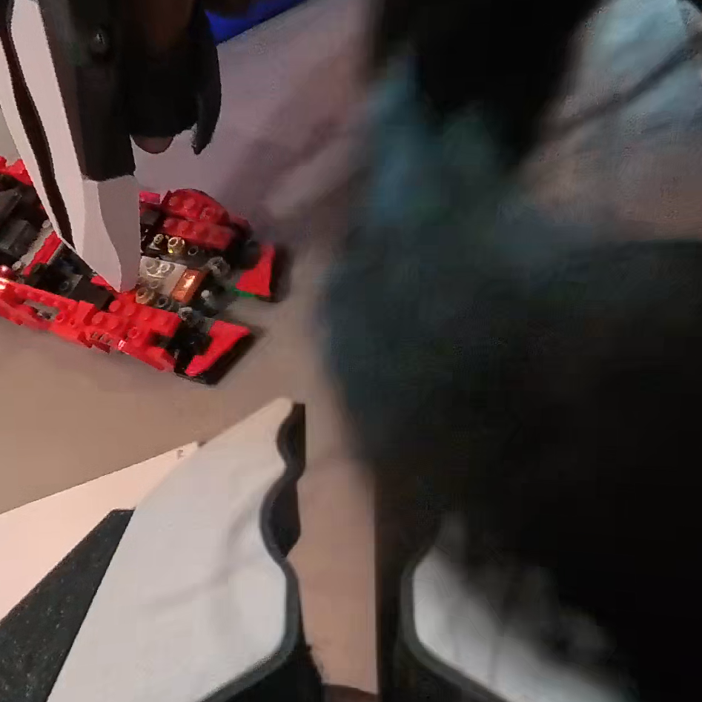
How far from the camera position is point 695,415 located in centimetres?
13.5

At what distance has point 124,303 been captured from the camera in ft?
0.757

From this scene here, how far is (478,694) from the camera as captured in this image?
0.201 feet

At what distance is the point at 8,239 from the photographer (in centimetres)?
27.1

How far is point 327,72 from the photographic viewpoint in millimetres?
303

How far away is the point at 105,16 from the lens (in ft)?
0.488

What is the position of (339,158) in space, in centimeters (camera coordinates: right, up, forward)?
(-0.5, 7.9, 27.1)

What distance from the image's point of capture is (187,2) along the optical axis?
0.171 metres

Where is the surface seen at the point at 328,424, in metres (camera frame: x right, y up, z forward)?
(-0.008, -0.026, 0.202)

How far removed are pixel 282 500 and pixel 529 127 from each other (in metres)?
0.203

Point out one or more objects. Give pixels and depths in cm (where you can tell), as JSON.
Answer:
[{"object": "blurred black sleeve", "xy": [642, 427], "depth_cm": 13.8}, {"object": "car", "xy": [72, 273]}]

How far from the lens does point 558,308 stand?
17.9 centimetres
